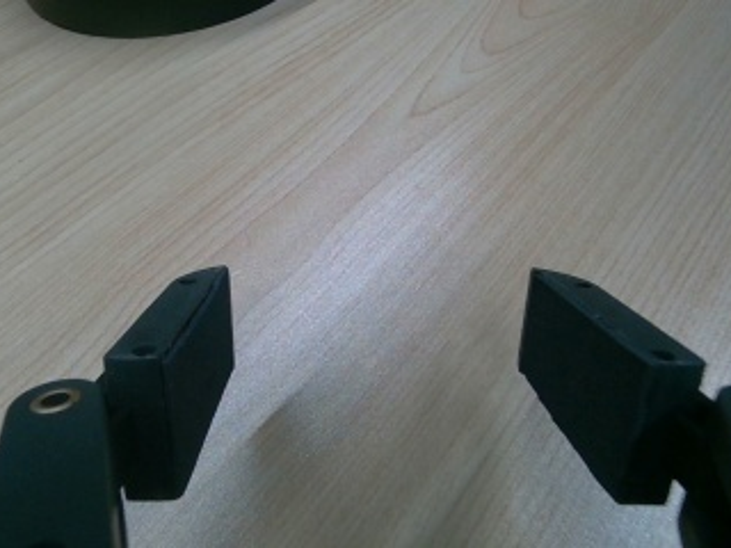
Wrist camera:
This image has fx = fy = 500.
### Say the depth of point (387, 277).
a) 29.5cm
b) 13.9cm
b

### point (320, 414) further than 20cm from cam
a) No
b) Yes
a

### 30cm: is point (533, 240) farther than that from the camera?
a) No
b) Yes
a

### Between point (199, 526) and point (172, 245), what's closest to the camera?
a) point (199, 526)
b) point (172, 245)
a

